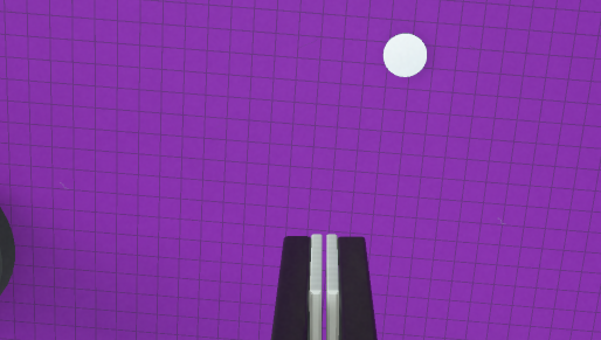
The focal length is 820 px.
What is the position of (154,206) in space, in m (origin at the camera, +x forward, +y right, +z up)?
(0.442, -0.078, -0.019)

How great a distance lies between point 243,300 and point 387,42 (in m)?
0.161

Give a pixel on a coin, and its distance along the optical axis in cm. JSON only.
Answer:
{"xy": [405, 55], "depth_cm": 40.9}

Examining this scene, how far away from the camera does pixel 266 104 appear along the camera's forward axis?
16.64 inches

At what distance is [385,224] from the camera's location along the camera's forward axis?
436mm

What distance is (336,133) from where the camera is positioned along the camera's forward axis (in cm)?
42.4

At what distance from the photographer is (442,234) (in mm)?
435

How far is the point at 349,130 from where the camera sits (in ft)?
1.389

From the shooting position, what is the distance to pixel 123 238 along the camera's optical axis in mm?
448

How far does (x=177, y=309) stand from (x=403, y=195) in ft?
0.461

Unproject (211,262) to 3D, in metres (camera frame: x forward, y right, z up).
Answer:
(0.449, -0.048, -0.050)

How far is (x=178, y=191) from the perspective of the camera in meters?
0.439

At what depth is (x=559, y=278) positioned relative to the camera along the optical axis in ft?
1.436
